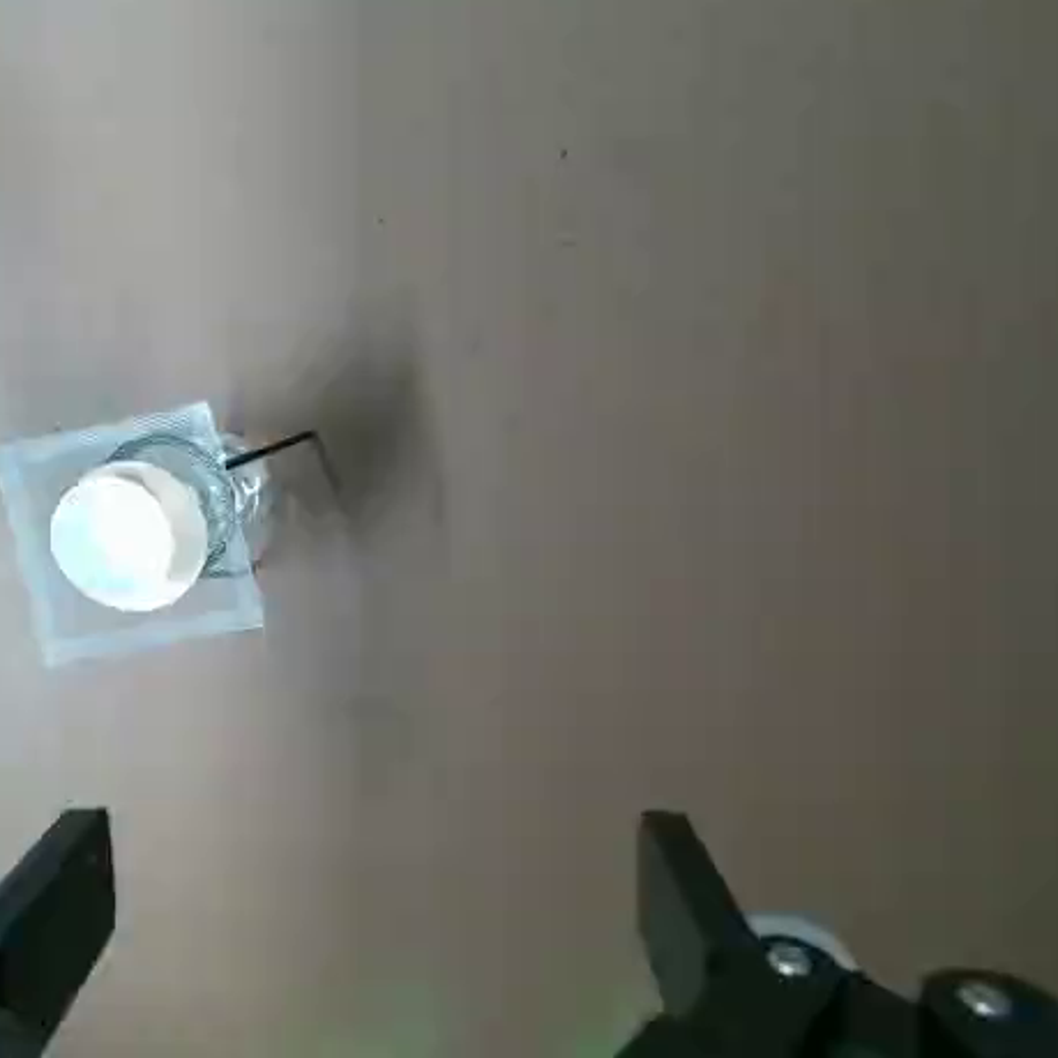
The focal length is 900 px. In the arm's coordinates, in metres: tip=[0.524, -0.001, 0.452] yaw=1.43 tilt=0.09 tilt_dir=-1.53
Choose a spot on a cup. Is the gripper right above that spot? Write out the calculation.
Cup: pixel (125, 531)
Where the gripper would land: (482, 502)
Offset right in the picture ≈ -0.188 m
Offset up in the picture ≈ -0.001 m
Picture right, in the arm's axes = (cos(yaw), sin(yaw)) = (cos(1.43), sin(1.43)) = (0.140, 0.990)
Picture up, in the arm's axes = (-sin(yaw), cos(yaw)) = (-0.990, 0.140)
Move = offset right · picture right + offset up · picture up = -0.188 · (0.140, 0.990) + (-0.001) · (-0.990, 0.140) = (-0.025, -0.186) m
New position = tip + move = (0.524, -0.001) + (-0.025, -0.186) = (0.499, -0.187) m
Distance to move = √((-0.025)² + (-0.186)²) = 0.188 m
Lined up (within 0.02 m)? 0.188 ≥ 0.02, so no
